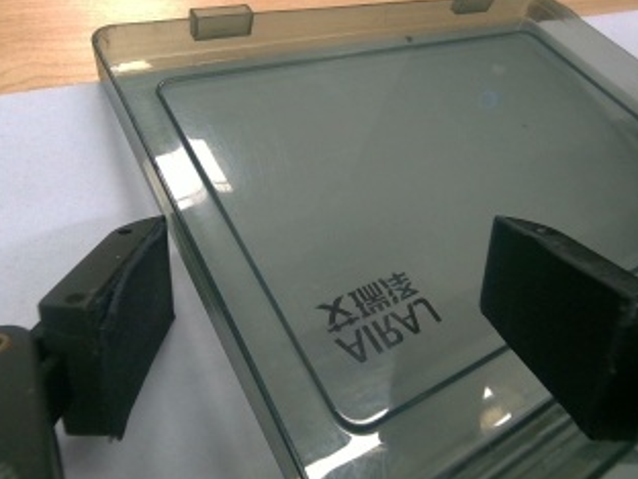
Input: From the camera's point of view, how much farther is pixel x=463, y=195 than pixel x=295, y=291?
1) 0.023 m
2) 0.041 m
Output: 2
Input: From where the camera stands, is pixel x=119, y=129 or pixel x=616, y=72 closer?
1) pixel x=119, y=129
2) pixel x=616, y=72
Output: 1
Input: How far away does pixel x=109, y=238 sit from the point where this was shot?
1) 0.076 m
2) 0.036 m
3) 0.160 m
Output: 1
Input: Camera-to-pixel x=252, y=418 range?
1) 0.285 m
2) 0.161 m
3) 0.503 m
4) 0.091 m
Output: 4
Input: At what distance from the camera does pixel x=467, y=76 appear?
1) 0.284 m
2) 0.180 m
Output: 2
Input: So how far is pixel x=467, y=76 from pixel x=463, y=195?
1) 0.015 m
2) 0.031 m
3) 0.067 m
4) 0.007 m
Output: 3
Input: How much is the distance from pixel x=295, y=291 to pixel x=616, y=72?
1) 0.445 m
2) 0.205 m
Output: 2
